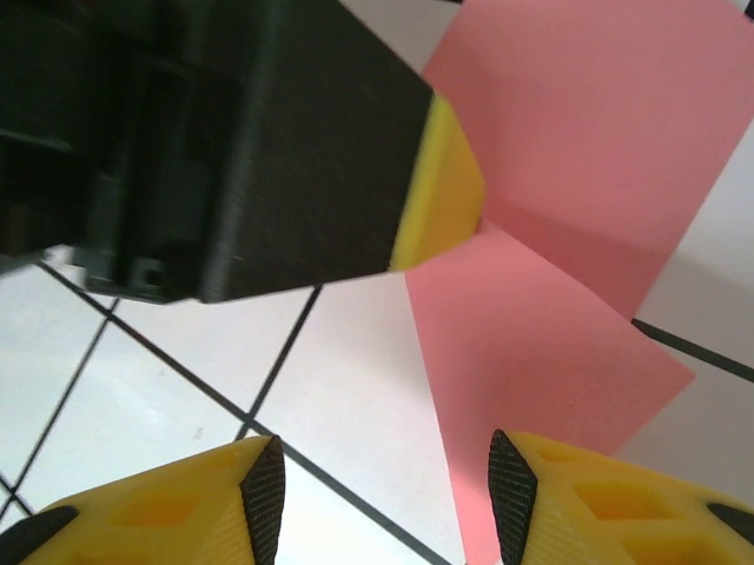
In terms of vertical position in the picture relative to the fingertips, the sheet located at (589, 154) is further up.
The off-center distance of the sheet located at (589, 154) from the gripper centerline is 7.4 centimetres to the right.
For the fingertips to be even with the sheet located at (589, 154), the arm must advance 10.2 centimetres.
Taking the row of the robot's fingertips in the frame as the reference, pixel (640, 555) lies below it.
